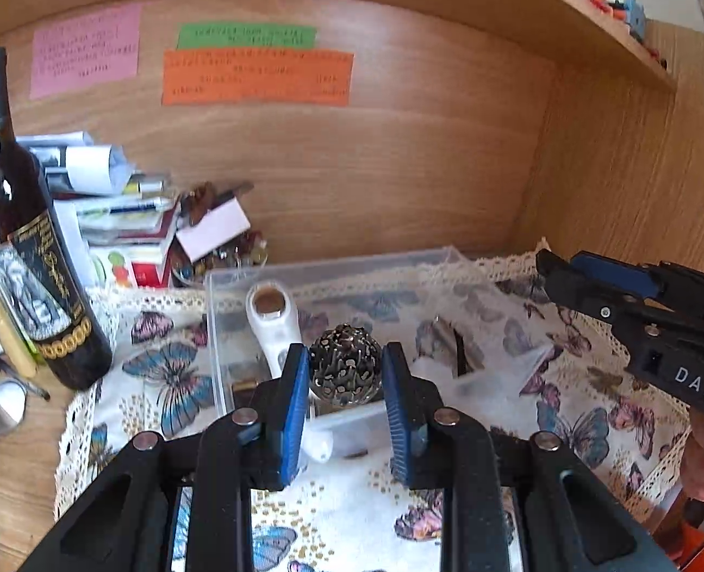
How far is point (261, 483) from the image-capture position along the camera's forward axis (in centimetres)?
6.7

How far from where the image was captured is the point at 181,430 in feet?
0.71

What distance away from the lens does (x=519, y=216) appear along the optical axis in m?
0.50

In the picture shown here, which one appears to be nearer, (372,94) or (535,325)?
(372,94)

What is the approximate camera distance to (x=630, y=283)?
141 millimetres

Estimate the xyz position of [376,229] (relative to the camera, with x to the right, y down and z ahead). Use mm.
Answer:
(34, -77, 453)

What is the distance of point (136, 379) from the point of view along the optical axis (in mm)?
234

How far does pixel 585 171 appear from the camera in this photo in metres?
0.36

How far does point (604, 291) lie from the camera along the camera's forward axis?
0.12 m

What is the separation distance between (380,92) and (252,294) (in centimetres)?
26.8

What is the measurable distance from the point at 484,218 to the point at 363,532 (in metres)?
0.47

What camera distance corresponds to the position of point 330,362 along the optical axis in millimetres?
122

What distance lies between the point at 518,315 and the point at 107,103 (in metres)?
0.54

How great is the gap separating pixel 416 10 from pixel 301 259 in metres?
0.35

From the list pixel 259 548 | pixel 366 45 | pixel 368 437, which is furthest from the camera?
pixel 366 45

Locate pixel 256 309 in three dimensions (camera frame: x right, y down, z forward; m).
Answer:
(-0.076, 0.019, 0.259)

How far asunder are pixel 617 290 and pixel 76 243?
36.2 centimetres

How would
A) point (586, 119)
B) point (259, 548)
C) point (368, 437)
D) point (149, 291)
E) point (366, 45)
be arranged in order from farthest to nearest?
1. point (586, 119)
2. point (366, 45)
3. point (149, 291)
4. point (368, 437)
5. point (259, 548)

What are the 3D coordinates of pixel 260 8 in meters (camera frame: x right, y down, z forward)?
(-0.092, -0.277, 0.240)

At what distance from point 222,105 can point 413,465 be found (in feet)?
1.17

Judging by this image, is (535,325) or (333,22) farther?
(535,325)

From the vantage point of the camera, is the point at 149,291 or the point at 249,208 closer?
the point at 149,291

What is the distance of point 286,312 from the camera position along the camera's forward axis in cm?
25.9
